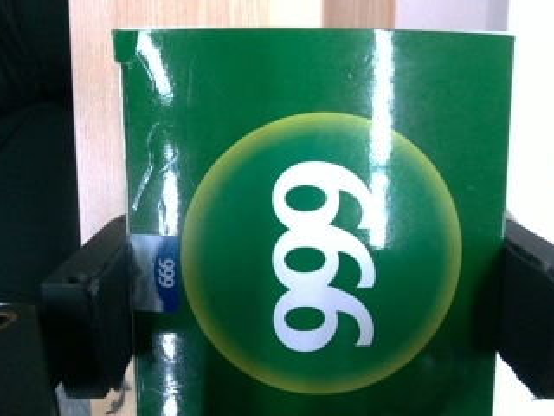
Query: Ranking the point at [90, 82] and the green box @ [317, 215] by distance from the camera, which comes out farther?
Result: point at [90, 82]
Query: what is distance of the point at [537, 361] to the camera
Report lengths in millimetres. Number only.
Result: 70
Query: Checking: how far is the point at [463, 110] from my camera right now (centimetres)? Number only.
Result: 7.2
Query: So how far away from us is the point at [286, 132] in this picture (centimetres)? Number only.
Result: 7.2
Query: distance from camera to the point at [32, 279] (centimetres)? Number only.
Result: 34.1
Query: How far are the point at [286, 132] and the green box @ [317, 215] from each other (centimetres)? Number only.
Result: 1.7
